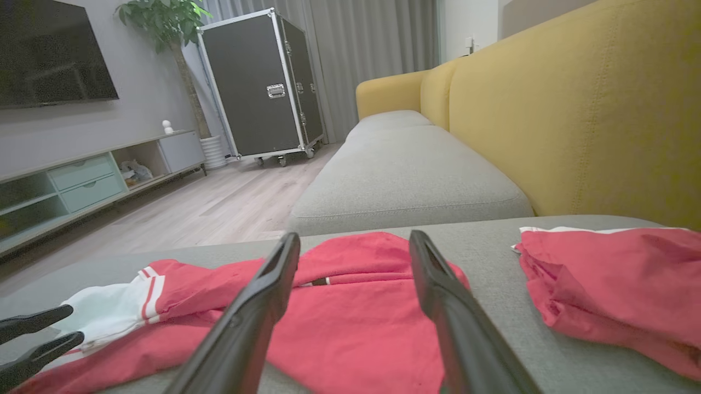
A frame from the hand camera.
Tell me the distance from the viewpoint to the spot at x=300, y=311. (Unit: millimeters)
237 mm.
Depth of the spot at x=121, y=88 minus depth of the spot at x=305, y=308, in millimeters?
2101 mm.
Can you tell how far the spot at x=342, y=260 is from the camera, in millimeters?
299 mm.
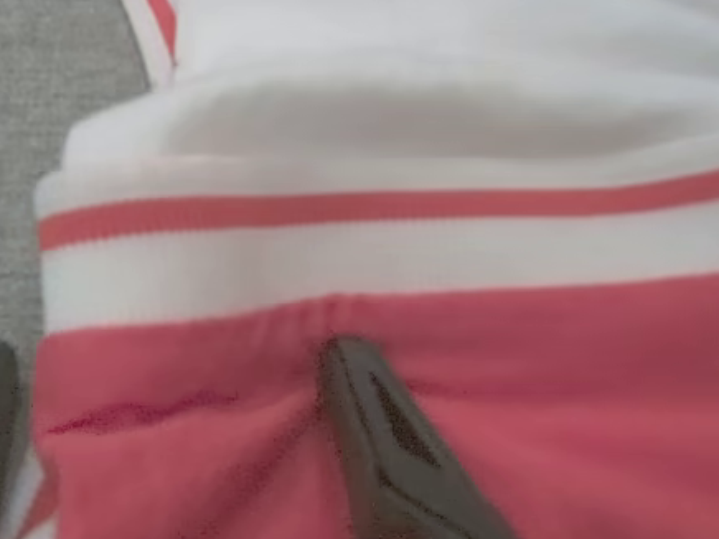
Tell me the distance from the viewpoint to the spot at x=650, y=381. (Unit: millimeters)
106 mm.
Depth of the spot at x=30, y=127 minus depth of the spot at x=277, y=515, in millimeters?
26 mm.
Can you tell how far the spot at x=505, y=379 is from the camera, in millimeters?
104 mm.
